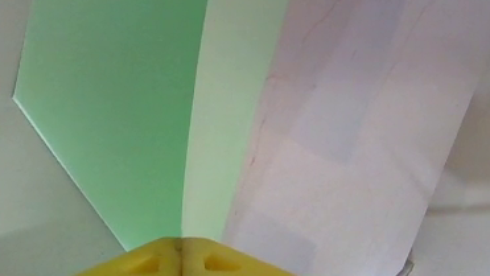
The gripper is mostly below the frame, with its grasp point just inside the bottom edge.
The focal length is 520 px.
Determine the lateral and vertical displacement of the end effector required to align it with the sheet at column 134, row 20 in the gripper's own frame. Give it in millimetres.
left by 11, then up by 30
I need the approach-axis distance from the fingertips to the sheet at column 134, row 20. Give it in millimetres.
46
